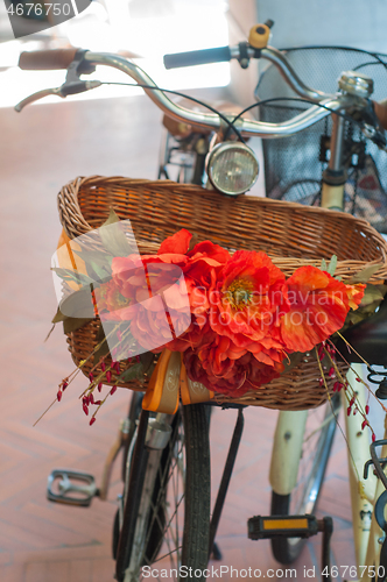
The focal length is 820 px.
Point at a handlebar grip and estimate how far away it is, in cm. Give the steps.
Pixel: (197, 57)
Opposite edges: (164, 62), (230, 52)
Apparent span = √((230 − 164)² + (62 − 52)²) = 67 px
Real span ≈ 10.8 cm
Distance = focal length × real span ÷ apparent span = 820 × 10.8 ÷ 67 = 132.2 cm
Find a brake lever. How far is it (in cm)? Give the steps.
Pixel: (69, 82)
Opposite edges: (16, 111), (93, 66)
Apparent span = √((93 − 16)² + (111 − 66)²) = 89 px
Real span ≈ 13.2 cm
Distance = focal length × real span ÷ apparent span = 820 × 13.2 ÷ 89 = 121.6 cm
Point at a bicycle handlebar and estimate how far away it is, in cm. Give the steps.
Pixel: (202, 116)
Opposite edges: (23, 64), (363, 106)
Apparent span = √((363 − 23)² + (106 − 64)²) = 343 px
Real span ≈ 51.2 cm
Distance = focal length × real span ÷ apparent span = 820 × 51.2 ÷ 343 = 122.4 cm
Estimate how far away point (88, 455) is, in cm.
190.9
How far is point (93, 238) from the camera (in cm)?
95.8
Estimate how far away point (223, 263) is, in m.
0.910
